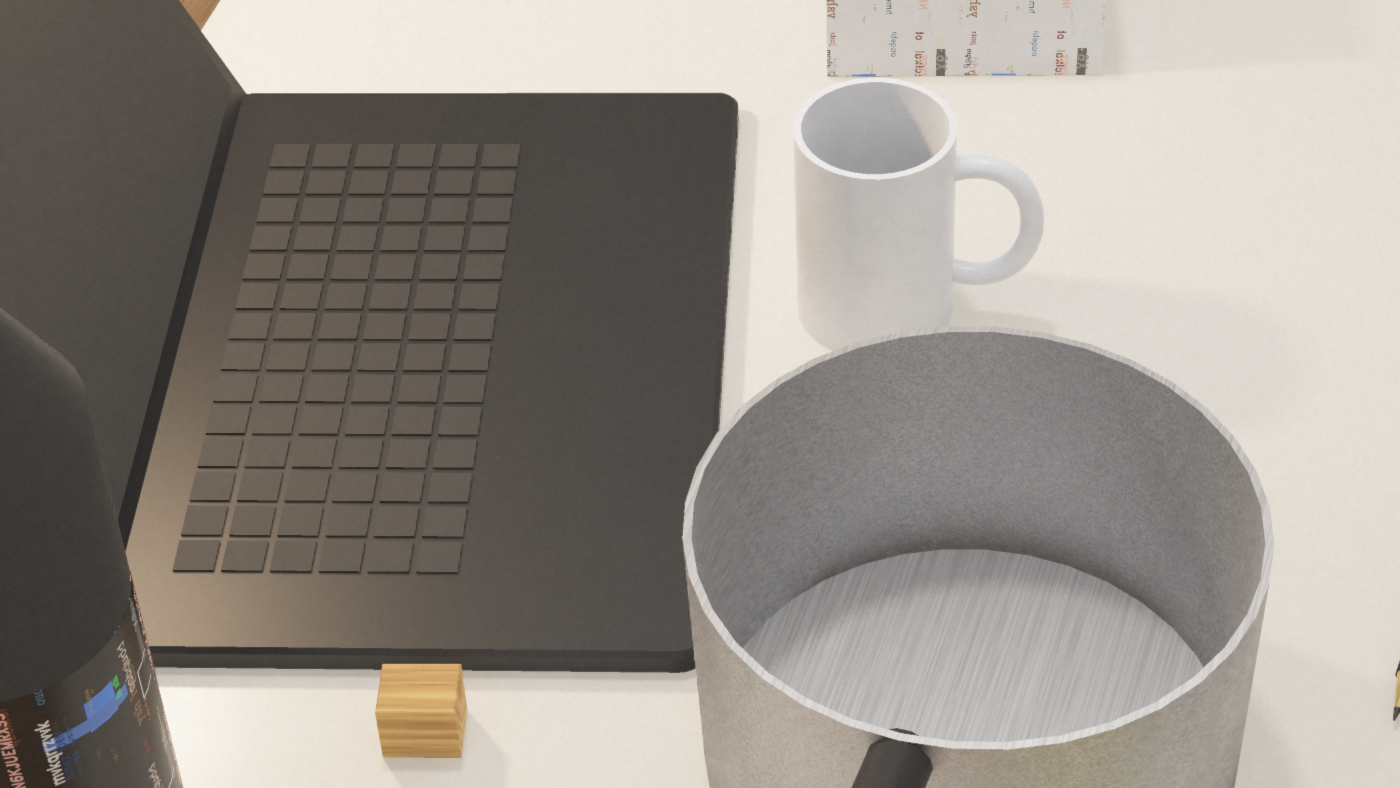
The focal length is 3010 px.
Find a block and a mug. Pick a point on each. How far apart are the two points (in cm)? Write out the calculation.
Block: pixel (421, 710), depth ~ 109.0 cm
Mug: pixel (891, 221), depth ~ 120.4 cm
Offset across the image ~ 25.5 cm
Depth offset = 120.4 - 109.0 = 11.4 cm
Straight-line distance = sqrt(offset across the image**2 + depth offset**2) = sqrt(25.5**2 + 11.4**2) = 27.9 cm
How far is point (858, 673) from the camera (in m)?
1.124
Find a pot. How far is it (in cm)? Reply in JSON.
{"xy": [975, 573], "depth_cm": 115.9}
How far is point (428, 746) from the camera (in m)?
1.103
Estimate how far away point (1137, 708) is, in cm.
110.6
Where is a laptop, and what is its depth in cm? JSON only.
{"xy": [373, 346], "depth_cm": 125.4}
